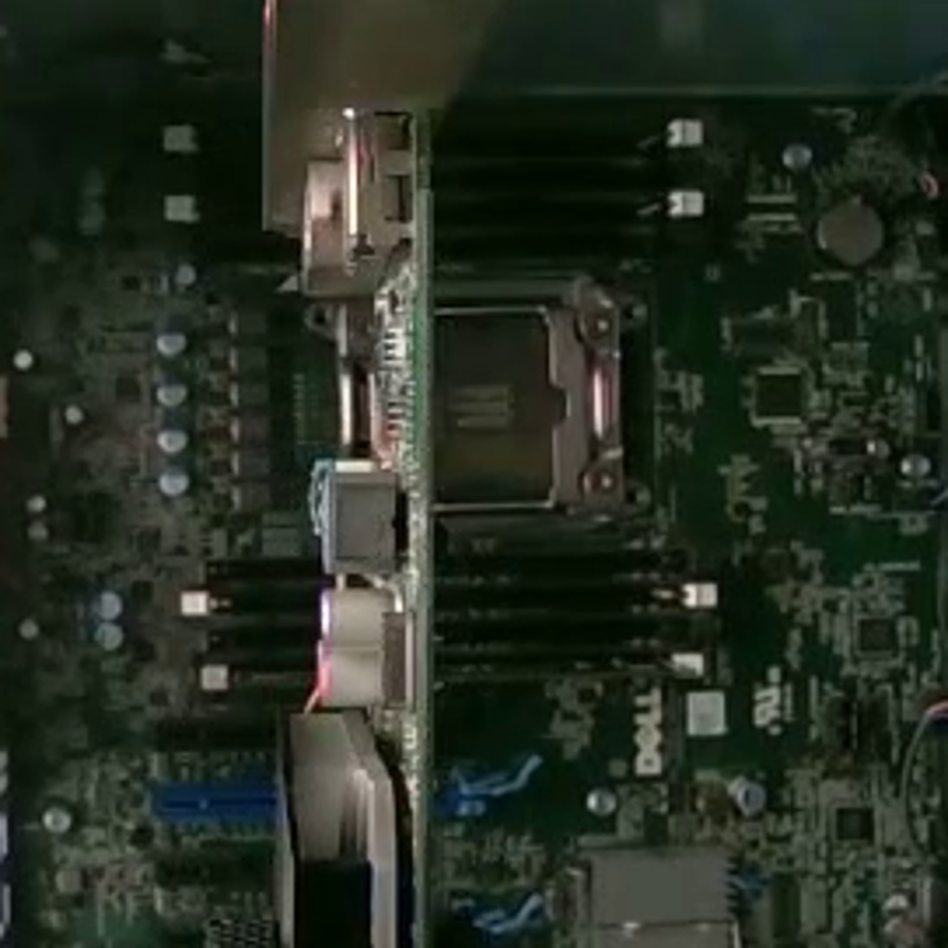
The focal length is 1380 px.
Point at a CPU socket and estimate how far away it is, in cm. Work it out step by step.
Pixel: (526, 379)
Opposite edges: (528, 285), (528, 508)
Span in pixels = 508 - 285 = 223 px
Real span ≈ 6.7 cm
Distance = focal length * real span / span in pixels = 1380 * 6.7 / 223 = 41.5 cm
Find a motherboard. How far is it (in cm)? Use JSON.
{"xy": [683, 491], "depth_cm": 41.8}
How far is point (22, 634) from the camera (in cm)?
41.0
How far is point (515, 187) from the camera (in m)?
0.413
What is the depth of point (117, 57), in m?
0.364
